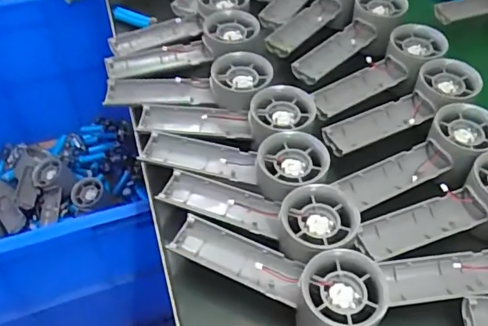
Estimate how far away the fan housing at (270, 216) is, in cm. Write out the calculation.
Opposite edges: (156, 197), (359, 217)
Actual size ~ 15.9 cm
Apparent size = sqrt((359 - 156)**2 + (217 - 197)**2) = 204 px
Focal length ~ 500 px
Depth = focal length * actual size / apparent size = 500 * 15.9 / 204 = 39.0 cm
